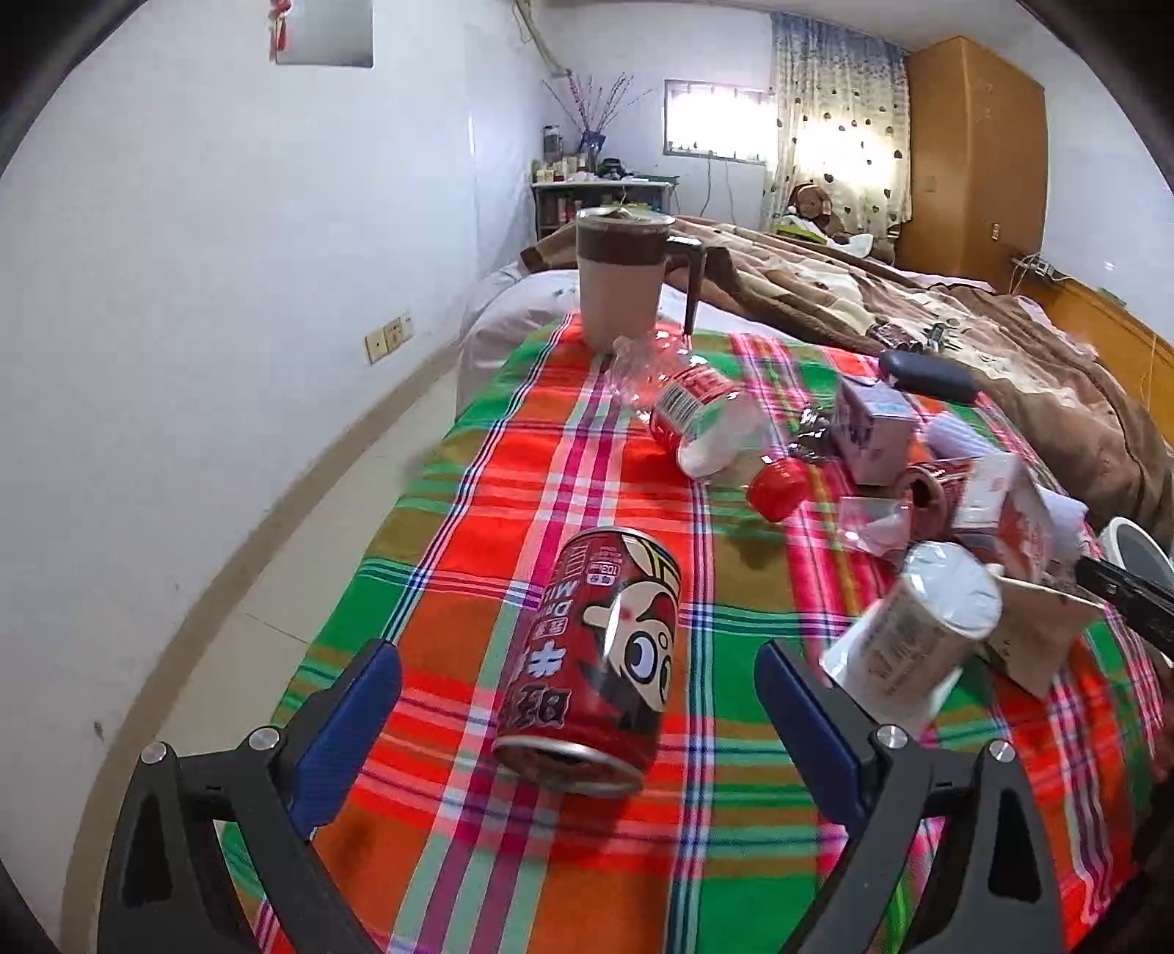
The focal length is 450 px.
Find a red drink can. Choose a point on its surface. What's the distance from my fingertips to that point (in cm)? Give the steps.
Where the fingertips would meet: pixel (580, 632), depth ≈ 13.1 cm
Red drink can: pixel (591, 665), depth ≈ 12.5 cm
Forward = object depth - fingertip depth = 12.5 - 13.1 = -0.6 cm
Right of the fingertips ≈ 0.3 cm
Down from the fingertips ≈ 0.8 cm
Distance = √(forward² + right² + down²) = √((-0.6)² + 0.3² + 0.8²) = 1.0 cm
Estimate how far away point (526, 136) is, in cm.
170.3
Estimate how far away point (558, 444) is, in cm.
29.2
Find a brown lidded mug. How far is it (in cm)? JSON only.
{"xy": [621, 276], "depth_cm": 35.4}
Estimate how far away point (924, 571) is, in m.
0.134
